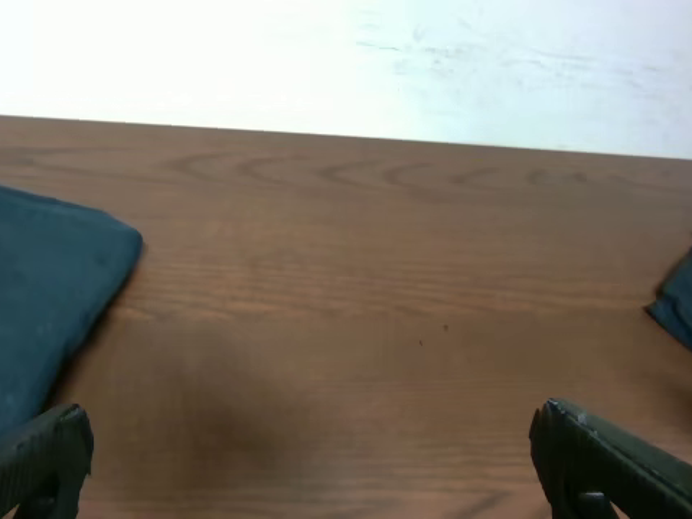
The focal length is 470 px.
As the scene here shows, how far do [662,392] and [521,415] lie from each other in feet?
0.546

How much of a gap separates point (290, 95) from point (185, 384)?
0.438 meters

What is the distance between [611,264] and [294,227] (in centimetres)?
41.1

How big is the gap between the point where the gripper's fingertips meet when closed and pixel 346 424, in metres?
0.317

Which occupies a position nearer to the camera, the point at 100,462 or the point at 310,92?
the point at 100,462

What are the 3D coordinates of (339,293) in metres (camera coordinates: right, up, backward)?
(-0.008, -0.036, -0.497)

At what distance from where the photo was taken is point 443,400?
43.0cm

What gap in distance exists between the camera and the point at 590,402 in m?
0.462

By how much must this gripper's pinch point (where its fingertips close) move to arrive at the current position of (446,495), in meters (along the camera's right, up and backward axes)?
(0.085, -0.150, -0.274)

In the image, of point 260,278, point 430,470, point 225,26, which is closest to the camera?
point 430,470

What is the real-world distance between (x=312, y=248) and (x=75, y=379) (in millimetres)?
273

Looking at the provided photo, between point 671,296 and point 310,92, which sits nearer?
point 671,296

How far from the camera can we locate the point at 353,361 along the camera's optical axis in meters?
0.440

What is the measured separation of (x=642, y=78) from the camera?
73.8 centimetres

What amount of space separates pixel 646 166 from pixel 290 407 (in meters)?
0.777

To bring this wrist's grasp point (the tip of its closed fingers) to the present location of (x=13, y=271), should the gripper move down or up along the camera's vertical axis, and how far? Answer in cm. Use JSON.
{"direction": "up", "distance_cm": 2.4}

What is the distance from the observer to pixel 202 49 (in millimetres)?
595

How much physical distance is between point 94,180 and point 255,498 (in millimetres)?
416

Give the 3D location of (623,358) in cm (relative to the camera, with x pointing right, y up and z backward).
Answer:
(29.2, -10.4, -51.2)

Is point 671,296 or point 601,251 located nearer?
point 671,296

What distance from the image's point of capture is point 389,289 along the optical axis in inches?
20.33

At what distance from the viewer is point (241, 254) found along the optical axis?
50.8 cm

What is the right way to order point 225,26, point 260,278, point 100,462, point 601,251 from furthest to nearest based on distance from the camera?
1. point 601,251
2. point 225,26
3. point 260,278
4. point 100,462

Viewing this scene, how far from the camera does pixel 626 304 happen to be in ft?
1.885

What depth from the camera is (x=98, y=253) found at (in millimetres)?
406

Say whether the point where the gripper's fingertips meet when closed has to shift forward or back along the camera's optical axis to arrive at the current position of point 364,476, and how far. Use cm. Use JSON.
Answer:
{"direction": "forward", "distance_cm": 27.2}

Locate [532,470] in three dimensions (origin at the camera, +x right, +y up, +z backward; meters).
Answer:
(0.155, -0.176, -0.400)
